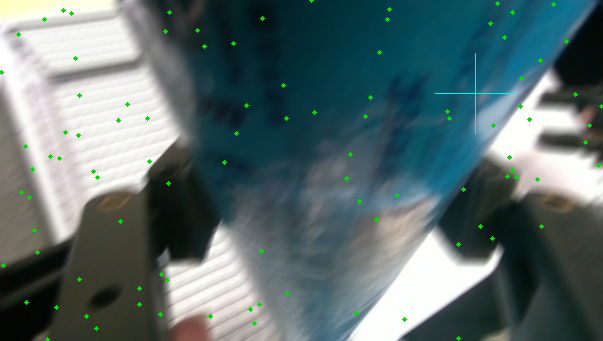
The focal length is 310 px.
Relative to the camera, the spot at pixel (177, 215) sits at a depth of 3 inches.
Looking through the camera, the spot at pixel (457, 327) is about 16 inches away.
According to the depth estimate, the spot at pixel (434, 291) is 16 inches from the camera.
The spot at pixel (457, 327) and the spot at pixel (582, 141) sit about 11 inches from each other.
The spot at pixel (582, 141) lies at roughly 14 inches from the camera.
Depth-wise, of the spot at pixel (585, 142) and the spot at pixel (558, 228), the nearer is the spot at pixel (558, 228).
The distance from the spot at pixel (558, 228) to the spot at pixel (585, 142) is 16 inches.
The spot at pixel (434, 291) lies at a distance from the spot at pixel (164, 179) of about 16 inches.
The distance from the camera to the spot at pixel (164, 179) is 3 inches.
